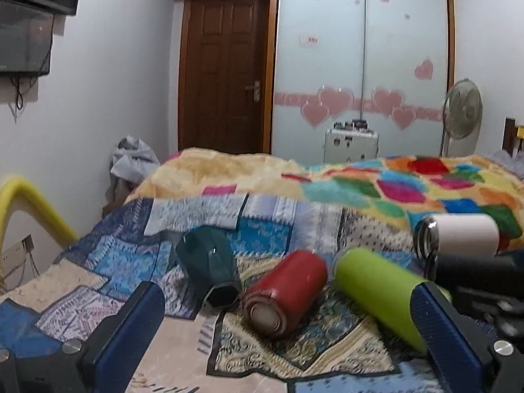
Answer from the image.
[request] Which way across the photo must the black cup at column 489, row 272 be dragged so that it reaches the dark green faceted cup at column 211, row 270? Answer right or left.
[reply] left
[request] Keeping the lime green cup at column 379, row 294 where it is, which way must the dark green faceted cup at column 211, row 270 be moved to reach it, right or left?
[reply] right
[request] quick one: in the image, would the lime green cup at column 379, row 294 go down or up to get to the white cup at column 460, row 235?
[reply] up
[request] Looking through the camera, how would the white cup at column 460, row 235 have to move, left/right, up/down and forward/back, to end up at the red cup at column 285, row 294? Measure in centimeters. Count right and up and forward as positive.
[reply] -26.1, -3.7, -11.3
[request] Suppose the fingers open to 10 centimetres. Is the red cup at column 285, row 294 narrow enough to slip between them? Yes or no?
[reply] yes
